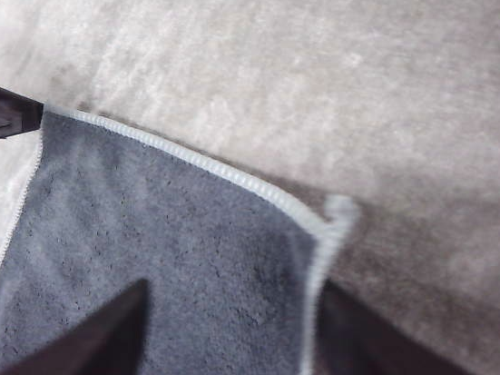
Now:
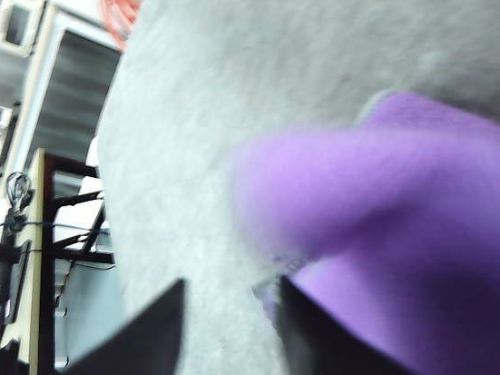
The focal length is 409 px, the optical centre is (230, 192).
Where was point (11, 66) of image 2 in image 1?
out of view
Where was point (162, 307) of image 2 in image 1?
on the gripper
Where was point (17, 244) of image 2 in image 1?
out of view
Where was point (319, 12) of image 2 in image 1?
out of view
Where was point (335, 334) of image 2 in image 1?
on the gripper
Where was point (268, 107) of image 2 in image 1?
out of view
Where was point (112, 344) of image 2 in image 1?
on the gripper
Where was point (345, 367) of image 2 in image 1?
on the gripper
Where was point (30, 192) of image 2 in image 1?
out of view
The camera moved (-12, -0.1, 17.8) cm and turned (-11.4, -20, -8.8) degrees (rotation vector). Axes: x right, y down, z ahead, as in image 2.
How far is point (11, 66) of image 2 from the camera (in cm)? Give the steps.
In image 1: out of view, so can't triangulate
Depth by eye ≈ 236.0 cm
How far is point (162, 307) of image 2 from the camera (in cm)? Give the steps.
In image 1: it moves with the camera, so can't triangulate
Depth by eye ≈ 10.2 cm
